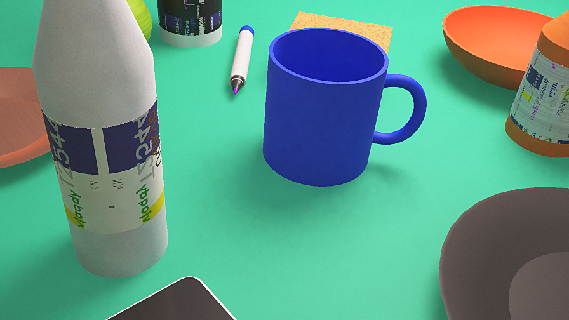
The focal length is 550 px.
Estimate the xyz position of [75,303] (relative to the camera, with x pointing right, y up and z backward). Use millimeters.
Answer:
(-125, -86, -331)

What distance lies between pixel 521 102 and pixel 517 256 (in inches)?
6.48

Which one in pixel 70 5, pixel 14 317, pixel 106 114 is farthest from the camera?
pixel 14 317

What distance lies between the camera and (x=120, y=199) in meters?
0.309

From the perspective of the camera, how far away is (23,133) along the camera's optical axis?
451 mm

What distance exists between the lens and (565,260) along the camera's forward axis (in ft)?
1.257

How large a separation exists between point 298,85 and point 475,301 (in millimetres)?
181

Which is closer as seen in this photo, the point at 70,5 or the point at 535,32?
the point at 70,5

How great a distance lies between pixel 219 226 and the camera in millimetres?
389

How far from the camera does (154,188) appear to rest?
0.326 meters

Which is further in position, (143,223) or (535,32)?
(535,32)

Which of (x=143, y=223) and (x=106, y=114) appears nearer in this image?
(x=106, y=114)

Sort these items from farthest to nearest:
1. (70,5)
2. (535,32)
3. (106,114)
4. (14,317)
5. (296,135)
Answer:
(535,32), (296,135), (14,317), (106,114), (70,5)

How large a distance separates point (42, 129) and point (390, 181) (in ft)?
0.949

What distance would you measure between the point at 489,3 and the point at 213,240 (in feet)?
1.899

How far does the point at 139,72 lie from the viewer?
0.276 metres

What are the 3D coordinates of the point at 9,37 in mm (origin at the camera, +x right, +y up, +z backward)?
(-292, 130, -586)

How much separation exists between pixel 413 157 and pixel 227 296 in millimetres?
212

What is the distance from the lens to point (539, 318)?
342 millimetres

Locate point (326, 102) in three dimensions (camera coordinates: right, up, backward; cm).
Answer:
(2.9, 4.0, -38.4)

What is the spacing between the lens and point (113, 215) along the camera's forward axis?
0.315 meters

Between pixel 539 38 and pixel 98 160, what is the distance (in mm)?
370

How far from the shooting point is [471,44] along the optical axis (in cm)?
63.3
